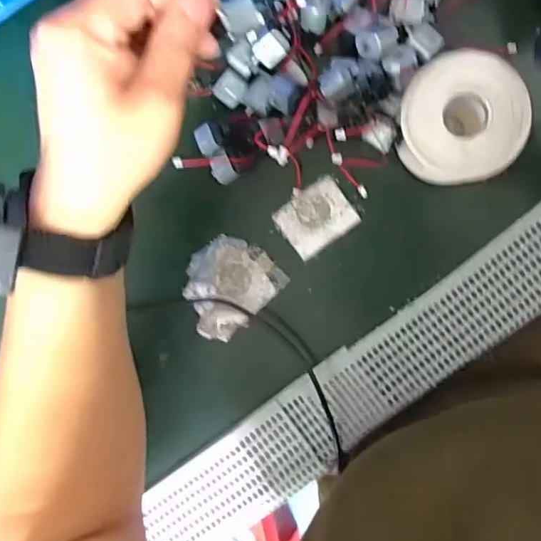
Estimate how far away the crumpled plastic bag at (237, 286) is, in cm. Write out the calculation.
Opposite edges: (197, 332), (272, 260)
Actual size ≈ 6.9 cm
Apparent size = √((272 - 197)² + (332 - 260)²) = 104 px
Focal length ≈ 510 px
Distance = focal length · actual size / apparent size = 510 · 6.9 / 104 = 33.8 cm
